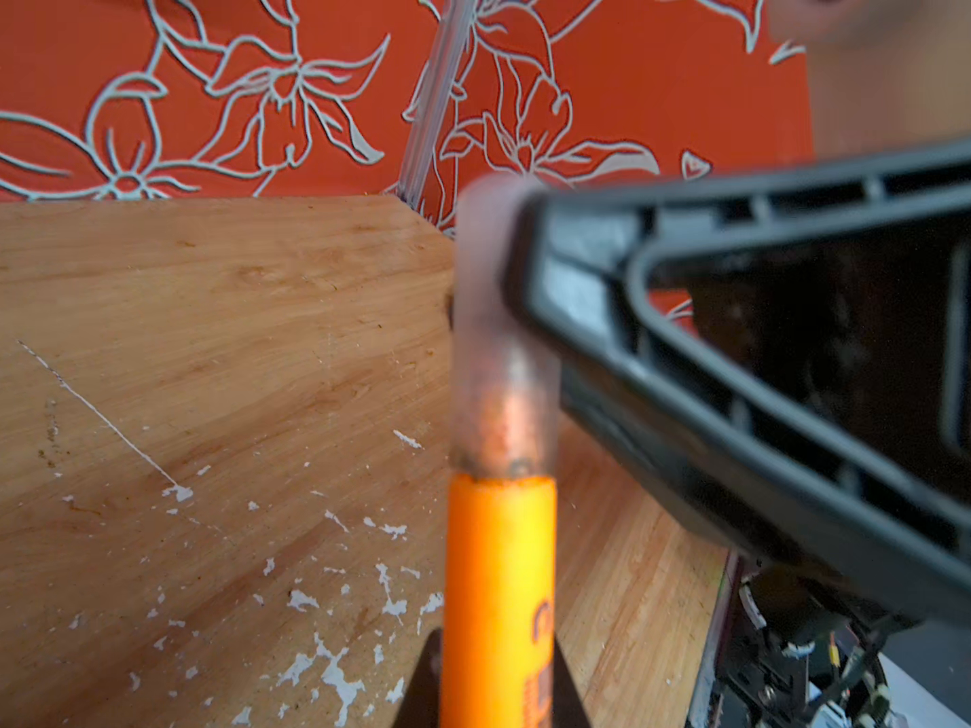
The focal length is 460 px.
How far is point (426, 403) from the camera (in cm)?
46.0
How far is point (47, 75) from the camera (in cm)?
43.1
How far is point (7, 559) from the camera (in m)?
0.244
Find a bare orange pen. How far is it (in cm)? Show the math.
Location: (494, 700)
Opposite edges: (450, 495), (556, 497)
Size in pixels = √((556 − 450)² + (497 − 495)²) = 106 px
Physical size ≈ 1.4 cm
Depth = focal length × physical size / size in pixels = 460 × 1.4 / 106 = 6.1 cm
